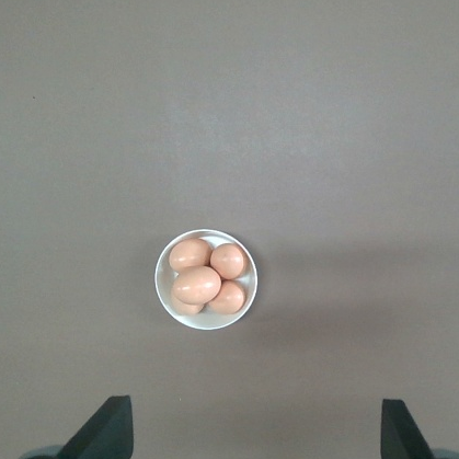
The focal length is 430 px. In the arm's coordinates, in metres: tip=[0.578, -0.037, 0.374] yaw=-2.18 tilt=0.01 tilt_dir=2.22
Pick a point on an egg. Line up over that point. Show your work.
Egg: at (197, 283)
Where the gripper would land: (279, 265)
Offset right in the image ≈ -0.089 m
Offset up in the image ≈ -0.009 m
Image right, in the arm's axes = (cos(yaw), sin(yaw)) = (cos(-2.18), sin(-2.18)) = (-0.572, -0.820)
Image up, in the arm's axes = (-sin(yaw), cos(yaw)) = (0.820, -0.572)
Move = offset right × image right + offset up × image up = -0.089 × (-0.572, -0.820) + (-0.009) × (0.820, -0.572) = (0.044, 0.078) m
New position = tip + move = (0.578, -0.037) + (0.044, 0.078) = (0.622, 0.041) m
Length of the move = √(0.044² + 0.078²) = 0.090 m
Lined up to begin with (within 0.02 m)? 0.090 ≥ 0.02, so no
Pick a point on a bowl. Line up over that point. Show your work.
Bowl: at (205, 319)
Where the gripper would land: (279, 265)
Offset right in the image ≈ -0.089 m
Offset up in the image ≈ -0.059 m
Image right, in the arm's axes = (cos(yaw), sin(yaw)) = (cos(-2.18), sin(-2.18)) = (-0.572, -0.820)
Image up, in the arm's axes = (-sin(yaw), cos(yaw)) = (0.820, -0.572)
Move = offset right × image right + offset up × image up = -0.089 × (-0.572, -0.820) + (-0.059) × (0.820, -0.572) = (0.003, 0.107) m
New position = tip + move = (0.578, -0.037) + (0.003, 0.107) = (0.581, 0.070) m
Length of the move = √(0.003² + 0.107²) = 0.107 m
Lined up to begin with (within 0.02 m)? 0.107 ≥ 0.02, so no
